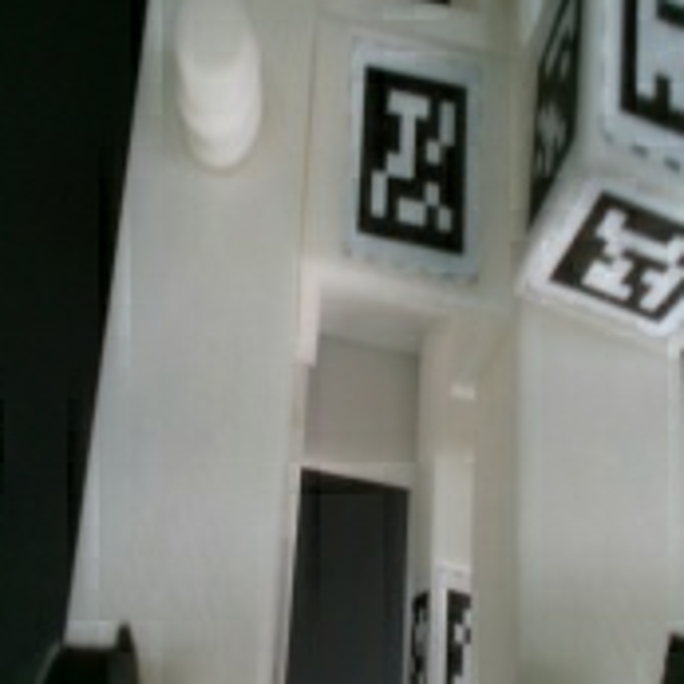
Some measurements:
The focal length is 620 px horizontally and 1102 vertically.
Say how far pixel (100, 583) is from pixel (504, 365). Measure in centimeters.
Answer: About 7 cm.
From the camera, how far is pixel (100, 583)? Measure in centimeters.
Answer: About 10 cm.
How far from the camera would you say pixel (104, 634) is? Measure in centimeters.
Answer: About 10 cm.
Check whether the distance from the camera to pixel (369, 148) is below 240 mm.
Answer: Yep.
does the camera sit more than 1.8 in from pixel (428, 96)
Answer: Yep.
